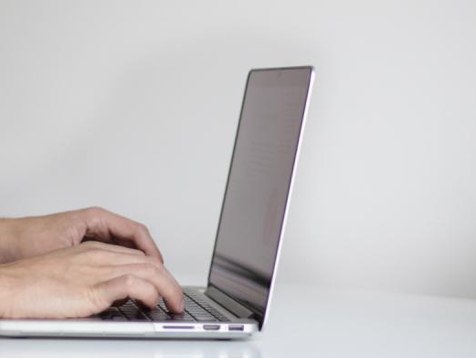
- Camera distance of the laptop keyboard?
A) 3.7 feet
B) 11.2 feet
C) 6.5 feet
- A) 3.7 feet
